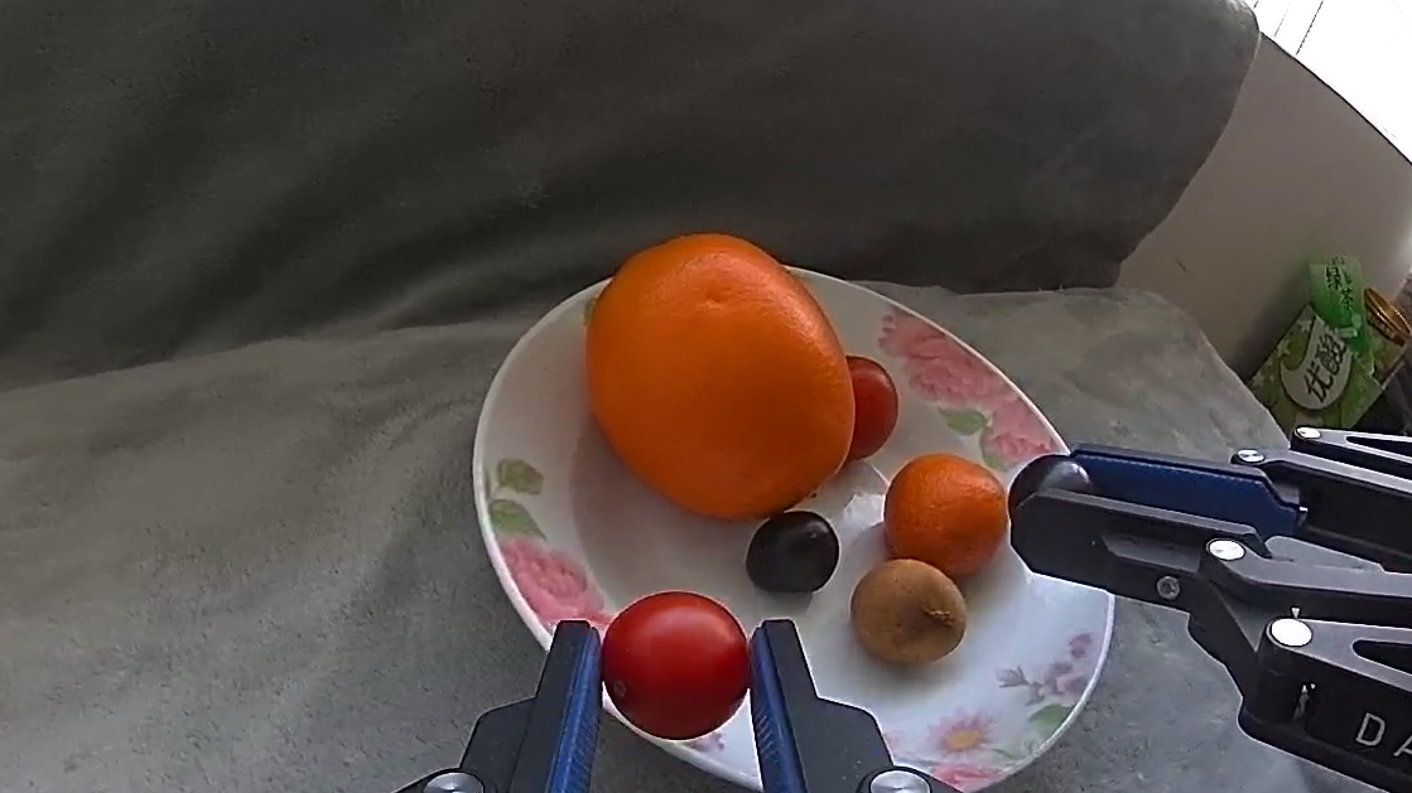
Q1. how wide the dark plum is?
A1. 24 millimeters

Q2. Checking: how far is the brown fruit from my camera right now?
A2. 182 millimeters

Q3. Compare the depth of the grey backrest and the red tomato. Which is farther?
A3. the grey backrest

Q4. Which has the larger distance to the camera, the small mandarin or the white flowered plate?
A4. the small mandarin

